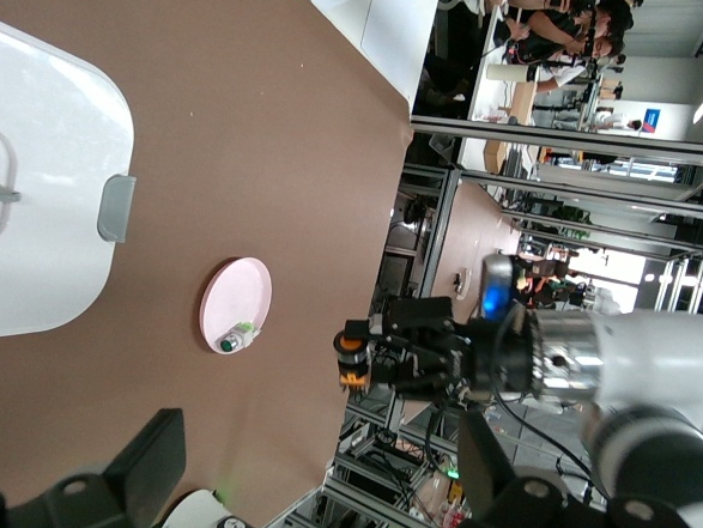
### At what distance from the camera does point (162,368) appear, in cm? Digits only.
72.6

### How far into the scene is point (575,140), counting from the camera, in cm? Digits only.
113.5

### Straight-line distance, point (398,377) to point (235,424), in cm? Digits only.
58.3

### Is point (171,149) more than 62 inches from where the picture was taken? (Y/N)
N

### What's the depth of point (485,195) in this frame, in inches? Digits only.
92.8

